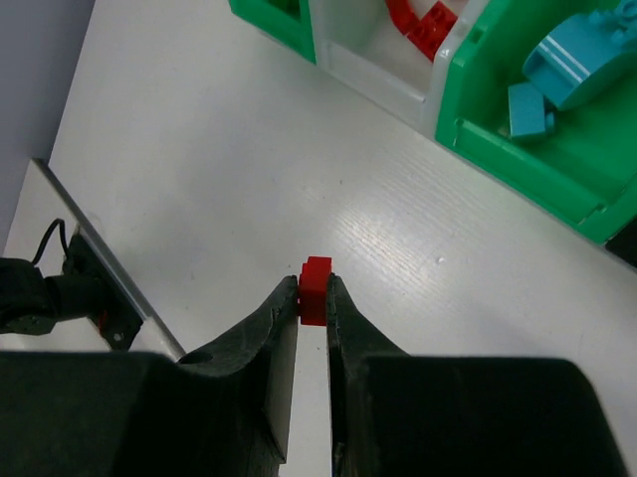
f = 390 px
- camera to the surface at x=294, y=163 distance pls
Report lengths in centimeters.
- about 37.2 cm
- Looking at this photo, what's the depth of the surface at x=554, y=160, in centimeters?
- about 25.5 cm
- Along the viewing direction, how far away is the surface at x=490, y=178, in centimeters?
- about 27.9 cm
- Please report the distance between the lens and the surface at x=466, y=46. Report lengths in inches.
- about 8.3 in
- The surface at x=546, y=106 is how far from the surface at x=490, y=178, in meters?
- about 0.062 m
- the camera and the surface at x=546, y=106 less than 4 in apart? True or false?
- false
